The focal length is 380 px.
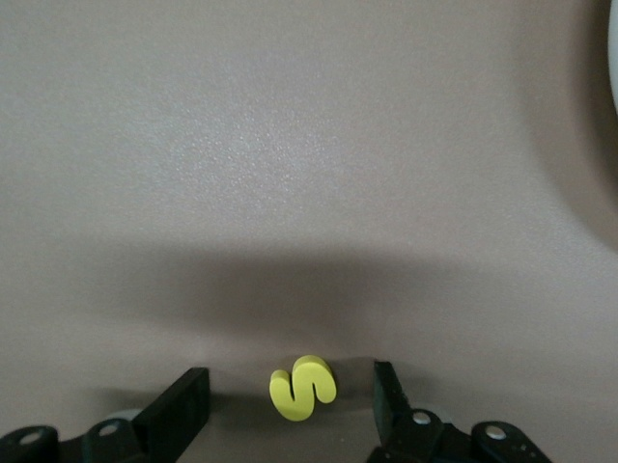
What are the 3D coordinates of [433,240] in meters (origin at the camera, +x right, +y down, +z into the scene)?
(0.049, 0.002, 0.151)

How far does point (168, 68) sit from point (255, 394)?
13.0cm

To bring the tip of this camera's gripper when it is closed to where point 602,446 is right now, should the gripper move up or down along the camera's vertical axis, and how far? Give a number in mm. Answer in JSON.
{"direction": "down", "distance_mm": 29}

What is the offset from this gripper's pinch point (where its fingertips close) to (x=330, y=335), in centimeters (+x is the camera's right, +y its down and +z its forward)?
(1.8, -2.3, -1.5)

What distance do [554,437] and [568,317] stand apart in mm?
52

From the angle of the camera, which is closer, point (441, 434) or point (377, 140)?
point (441, 434)

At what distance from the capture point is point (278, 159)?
0.473 ft

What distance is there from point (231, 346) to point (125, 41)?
12.1cm

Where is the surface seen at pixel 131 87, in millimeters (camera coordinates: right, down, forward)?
(-67, -55, 138)

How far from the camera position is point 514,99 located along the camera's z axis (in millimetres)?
151

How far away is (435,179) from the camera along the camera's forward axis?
15.0 cm

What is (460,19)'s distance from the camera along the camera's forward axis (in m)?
0.148

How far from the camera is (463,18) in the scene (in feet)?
0.484

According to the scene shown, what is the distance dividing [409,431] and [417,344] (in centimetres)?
5.2

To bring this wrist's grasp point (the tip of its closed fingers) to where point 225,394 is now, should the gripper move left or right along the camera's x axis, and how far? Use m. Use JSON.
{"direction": "left", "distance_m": 0.024}

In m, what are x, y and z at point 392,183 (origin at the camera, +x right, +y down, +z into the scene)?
(0.032, -0.021, 0.148)

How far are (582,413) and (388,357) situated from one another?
0.297 feet

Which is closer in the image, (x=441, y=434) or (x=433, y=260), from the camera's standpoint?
(x=441, y=434)

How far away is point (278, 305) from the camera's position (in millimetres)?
147

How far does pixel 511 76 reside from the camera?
0.150 m

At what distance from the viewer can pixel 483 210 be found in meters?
0.152

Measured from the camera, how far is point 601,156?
0.155 m

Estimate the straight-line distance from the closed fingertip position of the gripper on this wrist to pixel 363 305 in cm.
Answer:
4.8

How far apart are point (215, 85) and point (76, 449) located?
125 mm

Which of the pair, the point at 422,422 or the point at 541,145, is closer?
the point at 422,422
